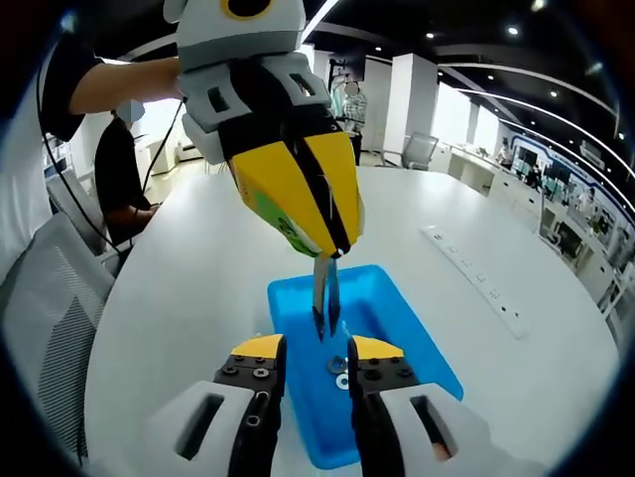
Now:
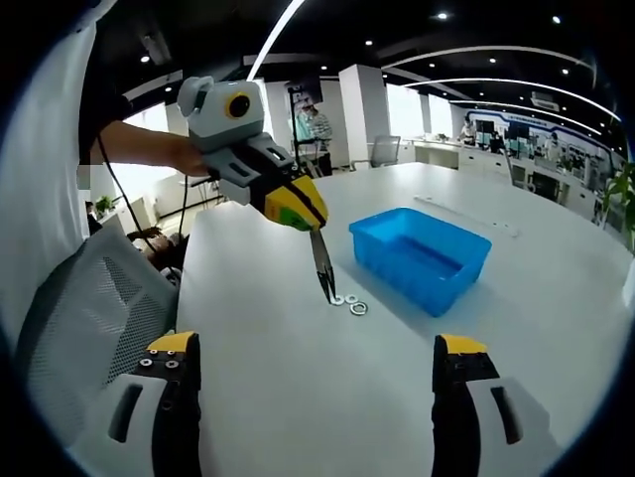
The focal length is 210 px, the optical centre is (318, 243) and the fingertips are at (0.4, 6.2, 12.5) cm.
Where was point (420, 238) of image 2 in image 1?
[383, 319]
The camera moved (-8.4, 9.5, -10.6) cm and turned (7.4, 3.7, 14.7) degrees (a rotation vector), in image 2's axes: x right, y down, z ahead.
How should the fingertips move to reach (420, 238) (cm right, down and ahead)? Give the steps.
Match in image 1: (383, 319)
Lens distortion: small
Without the rotation = (383, 319) rotated by (-7.4, -3.7, -14.7) degrees = (392, 331)
Disparity in y = 331 − 238 = 93 px
Pixels from centre = 331 − 243 = 88 px
Depth = (focal length × move down − pixels from centre × move ahead) / disparity = (210 × 9.5 − 88 × (-10.6)) / 93 = (1995 − (-932.8)) / 93 = 2927.8 / 93 = 31.5 cm
Right of the camera ≈ 16.6 cm
Down from the camera ≈ -0.7 cm
From the fingertips = (right, down, depth) − fingertips = (16.6, -0.7, 31.5) − (0.4, 6.2, 12.5) = (16.2, -6.9, 19.0) cm
If I closed now, would that point be between the fingertips? no
